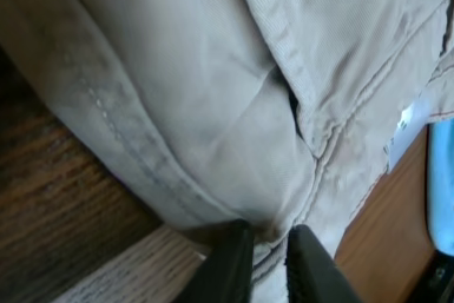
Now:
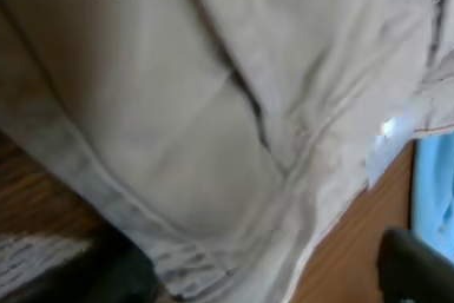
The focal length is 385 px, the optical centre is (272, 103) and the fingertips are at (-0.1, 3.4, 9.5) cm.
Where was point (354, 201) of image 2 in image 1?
[376, 184]
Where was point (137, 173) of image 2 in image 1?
[201, 167]
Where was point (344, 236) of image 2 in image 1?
[368, 217]
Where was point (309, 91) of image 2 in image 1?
[338, 85]
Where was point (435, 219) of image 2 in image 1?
[450, 199]
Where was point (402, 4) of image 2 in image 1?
out of view
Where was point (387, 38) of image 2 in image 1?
[405, 32]
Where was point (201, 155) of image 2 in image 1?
[247, 150]
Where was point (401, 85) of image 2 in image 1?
[417, 74]
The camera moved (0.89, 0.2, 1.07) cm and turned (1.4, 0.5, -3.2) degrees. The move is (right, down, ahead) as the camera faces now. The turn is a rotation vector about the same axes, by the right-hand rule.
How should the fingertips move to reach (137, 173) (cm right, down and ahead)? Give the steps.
Same point in image 1: (201, 167)
Lens distortion: small
With the camera's turn undone = (201, 167) rotated by (-1.4, -0.5, 3.2) degrees = (193, 173)
Parallax in x = 193 − 137 = 56 px
Pixels from centre = 193 − 272 = -79 px
Depth = (focal length × move right − pixels from centre × move ahead) / parallax = (385 × 0.89 − (-79) × 1.07) / 56 = (342.65 − (-84.53)) / 56 = 427.18 / 56 = 7.6 cm
Right of the camera = (x − centre x) × depth / focal length = (137 − 272) × 7.6 / 385 = -2.7 cm
Down from the camera = (y − centre y) × depth / focal length = (173 − 103) × 7.6 / 385 = 1.4 cm
From the fingertips = (right, down, depth) − fingertips = (-2.7, 1.4, 7.6) − (-0.1, 3.4, 9.5) = (-2.6, -2.0, -1.9) cm
Between the fingers? no
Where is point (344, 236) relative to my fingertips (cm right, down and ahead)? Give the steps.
Same point in image 1: (368, 217)
Lens distortion: small
With the camera's turn undone = (368, 217) rotated by (-1.4, -0.5, 3.2) degrees = (358, 232)
Parallax in x = 358 − 344 = 14 px
Pixels from centre = 358 − 272 = 86 px
Depth = (focal length × move right − pixels from centre × move ahead) / parallax = (385 × 0.89 − 86 × 1.07) / 14 = (342.65 − 92.02) / 14 = 250.63 / 14 = 17.9 cm
Right of the camera = (x − centre x) × depth / focal length = (344 − 272) × 17.9 / 385 = 3.3 cm
Down from the camera = (y − centre y) × depth / focal length = (236 − 103) × 17.9 / 385 = 6.2 cm
From the fingertips = (right, down, depth) − fingertips = (3.3, 6.2, 17.9) − (-0.1, 3.4, 9.5) = (3.4, 2.8, 8.4) cm
Between the fingers? no
